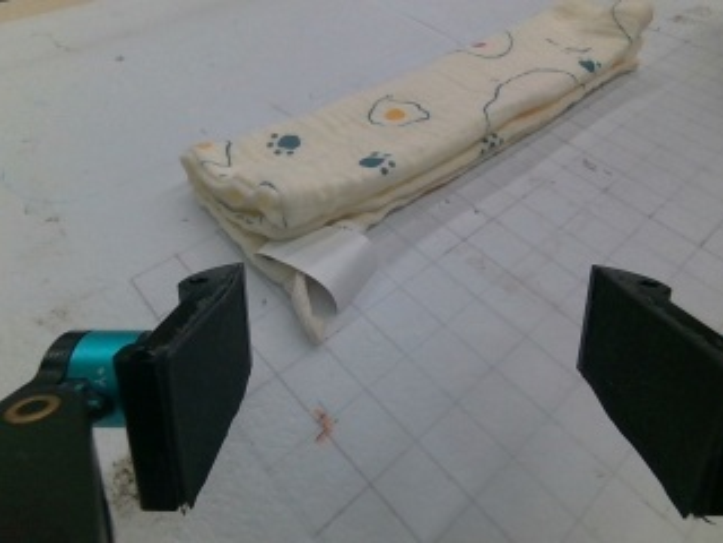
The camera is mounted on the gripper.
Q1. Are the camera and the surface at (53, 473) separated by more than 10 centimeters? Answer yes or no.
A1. no

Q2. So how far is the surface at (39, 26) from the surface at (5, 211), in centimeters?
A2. Just about 19.4 centimeters.

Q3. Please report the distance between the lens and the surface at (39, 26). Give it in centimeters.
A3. 33.1 centimeters from the camera.

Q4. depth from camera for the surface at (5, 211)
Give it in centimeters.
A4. The surface at (5, 211) sits about 21.3 centimeters away.

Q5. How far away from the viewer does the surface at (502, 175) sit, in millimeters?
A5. Depth: 243 millimeters.

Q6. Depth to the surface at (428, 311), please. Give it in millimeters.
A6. Approximately 185 millimeters.

